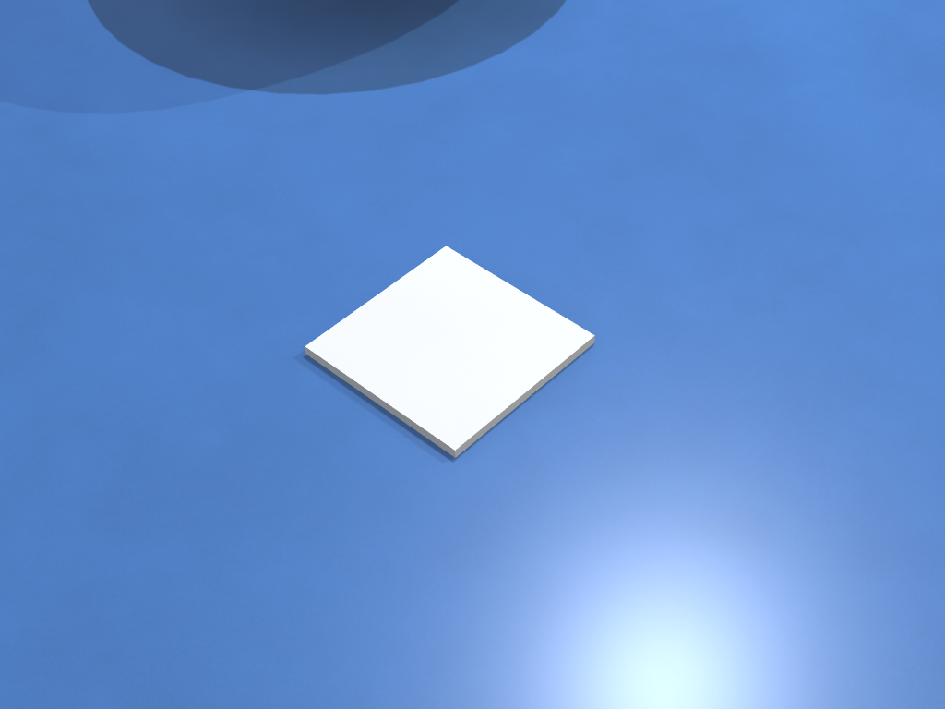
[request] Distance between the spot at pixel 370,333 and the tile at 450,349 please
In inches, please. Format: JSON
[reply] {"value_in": 1.0}
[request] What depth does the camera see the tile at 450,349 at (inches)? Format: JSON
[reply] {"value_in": 16.8}
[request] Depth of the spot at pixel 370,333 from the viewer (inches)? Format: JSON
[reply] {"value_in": 17.0}
